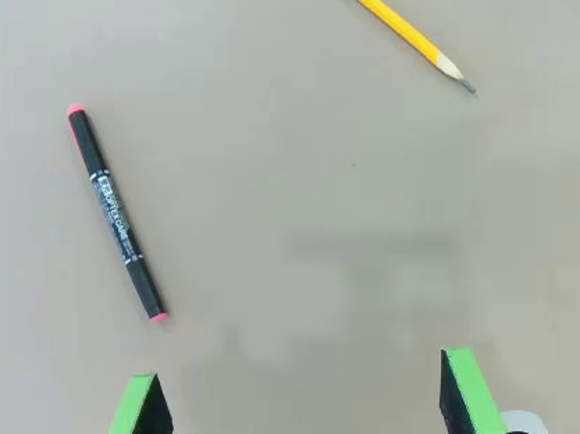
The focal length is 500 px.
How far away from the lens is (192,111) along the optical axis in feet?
0.888

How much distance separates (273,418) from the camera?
242 mm

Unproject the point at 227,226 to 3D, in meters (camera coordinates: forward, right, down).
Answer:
(0.259, -0.032, 0.005)

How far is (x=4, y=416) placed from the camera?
0.880 ft

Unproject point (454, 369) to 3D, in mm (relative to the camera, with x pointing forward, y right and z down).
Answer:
(124, 43, 40)

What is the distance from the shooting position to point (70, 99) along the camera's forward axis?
28.7cm

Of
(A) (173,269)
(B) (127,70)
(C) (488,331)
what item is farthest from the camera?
(B) (127,70)

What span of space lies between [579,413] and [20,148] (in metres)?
0.360

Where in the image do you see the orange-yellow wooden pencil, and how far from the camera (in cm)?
[370, 3], 25.7 cm

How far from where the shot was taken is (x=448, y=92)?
0.814 ft

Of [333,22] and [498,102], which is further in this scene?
[333,22]

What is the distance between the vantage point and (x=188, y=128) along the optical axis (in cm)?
27.0

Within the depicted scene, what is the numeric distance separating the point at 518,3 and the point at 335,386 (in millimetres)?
231

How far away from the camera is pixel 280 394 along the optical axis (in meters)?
0.243

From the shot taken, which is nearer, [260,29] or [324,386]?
[324,386]

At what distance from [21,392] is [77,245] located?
0.333ft

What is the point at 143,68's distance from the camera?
280 millimetres

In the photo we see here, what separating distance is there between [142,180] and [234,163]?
53 mm
